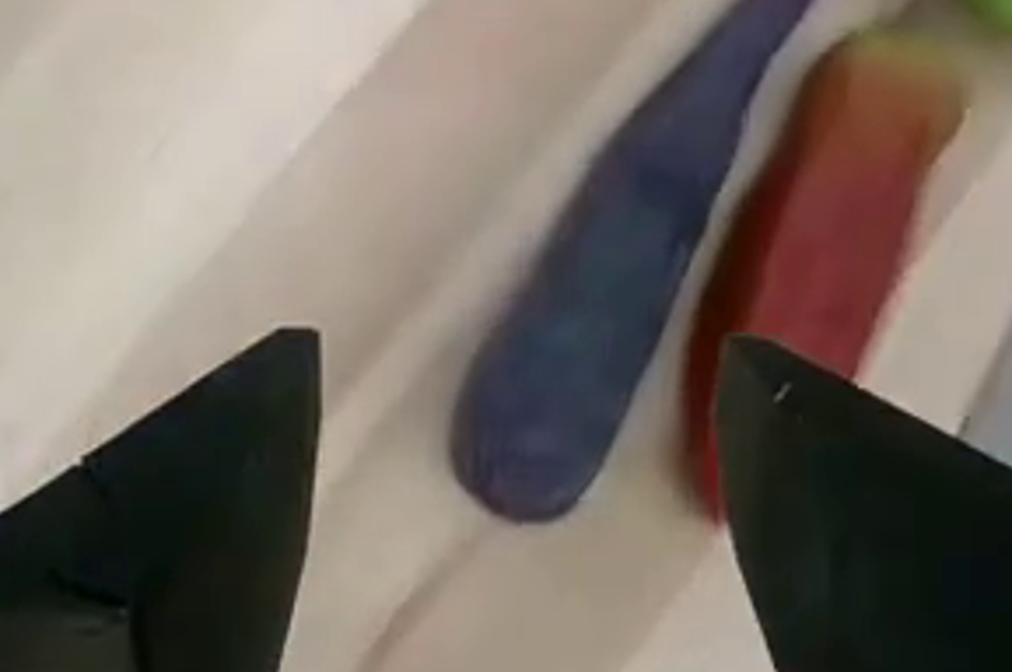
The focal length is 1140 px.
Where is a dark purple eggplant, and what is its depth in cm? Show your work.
Location: (562, 358)
Endpoints: (589, 173), (702, 229)
Apparent size = √((702 - 589)² + (229 - 173)²) = 126 px
Actual size ≈ 2.8 cm
Distance from the camera = focal length × actual size / apparent size = 1140 × 2.8 / 126 = 25.3 cm
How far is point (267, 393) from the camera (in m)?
0.088
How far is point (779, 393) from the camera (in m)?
0.089
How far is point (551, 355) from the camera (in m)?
0.246
